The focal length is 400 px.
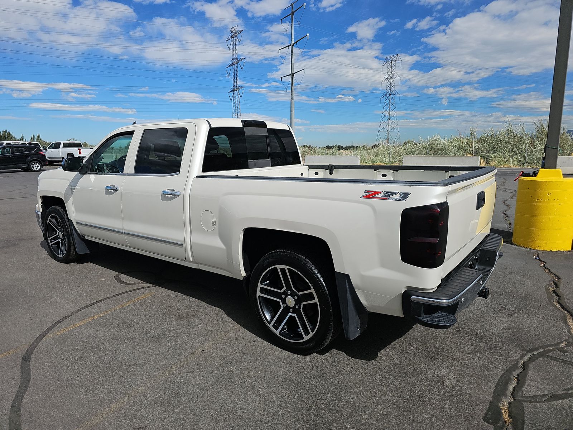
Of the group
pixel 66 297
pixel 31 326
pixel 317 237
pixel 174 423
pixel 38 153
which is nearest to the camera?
pixel 174 423

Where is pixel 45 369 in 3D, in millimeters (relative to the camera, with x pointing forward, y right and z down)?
(3100, -1879, 1207)

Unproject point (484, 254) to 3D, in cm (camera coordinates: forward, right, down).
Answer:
(365, 181, 36)

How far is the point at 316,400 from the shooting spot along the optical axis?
8.90ft

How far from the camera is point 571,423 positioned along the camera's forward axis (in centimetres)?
244

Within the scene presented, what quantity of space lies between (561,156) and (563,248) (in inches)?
582

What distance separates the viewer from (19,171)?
93.9 feet

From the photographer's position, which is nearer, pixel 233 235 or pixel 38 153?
pixel 233 235

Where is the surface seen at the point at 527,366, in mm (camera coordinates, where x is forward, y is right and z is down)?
(3064, 1858, 1168)

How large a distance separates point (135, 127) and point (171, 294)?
6.52ft

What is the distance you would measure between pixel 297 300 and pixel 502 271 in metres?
3.43

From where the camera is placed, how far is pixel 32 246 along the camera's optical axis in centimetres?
700

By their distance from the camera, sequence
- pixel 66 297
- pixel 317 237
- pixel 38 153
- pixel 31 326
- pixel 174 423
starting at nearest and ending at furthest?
pixel 174 423
pixel 317 237
pixel 31 326
pixel 66 297
pixel 38 153

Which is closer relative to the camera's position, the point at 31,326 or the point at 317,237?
the point at 317,237

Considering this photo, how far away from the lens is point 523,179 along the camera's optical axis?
629 cm

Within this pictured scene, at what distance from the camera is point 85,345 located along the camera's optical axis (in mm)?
3473

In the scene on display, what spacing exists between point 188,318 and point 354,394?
6.28 feet

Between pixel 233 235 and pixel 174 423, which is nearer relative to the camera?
pixel 174 423

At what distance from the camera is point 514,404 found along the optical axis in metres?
2.64

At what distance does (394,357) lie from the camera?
10.7 feet

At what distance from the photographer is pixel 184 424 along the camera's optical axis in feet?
8.16

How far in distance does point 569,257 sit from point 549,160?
191 cm

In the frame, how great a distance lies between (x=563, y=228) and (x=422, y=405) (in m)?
4.94
